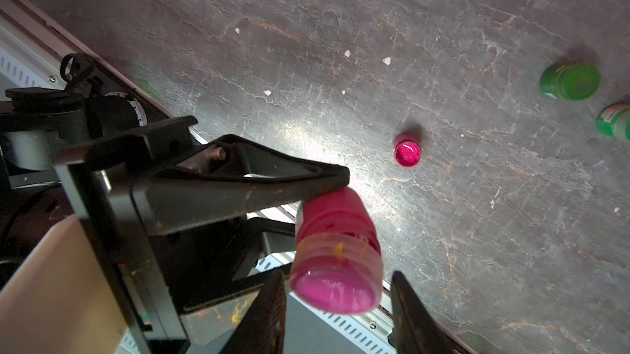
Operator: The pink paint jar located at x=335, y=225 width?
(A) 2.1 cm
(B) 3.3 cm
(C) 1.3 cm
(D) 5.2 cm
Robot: B
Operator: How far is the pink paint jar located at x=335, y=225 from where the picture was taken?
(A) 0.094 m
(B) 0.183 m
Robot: A
